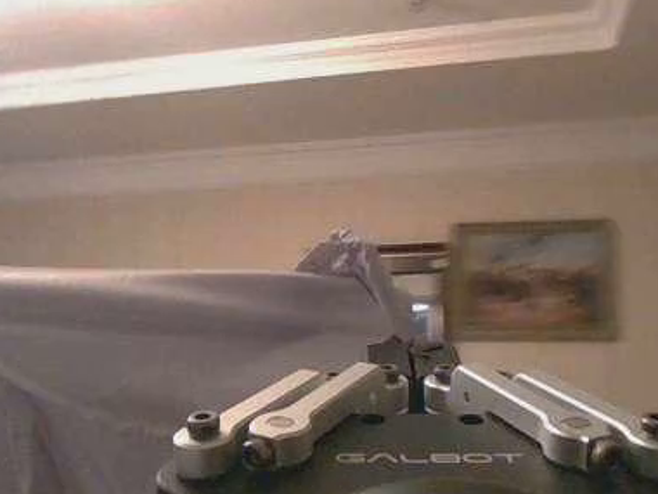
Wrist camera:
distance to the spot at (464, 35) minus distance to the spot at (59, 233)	-117 cm
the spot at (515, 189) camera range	293 cm
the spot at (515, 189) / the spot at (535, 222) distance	18 cm
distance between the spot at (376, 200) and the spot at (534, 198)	70 cm
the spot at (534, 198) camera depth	290 cm
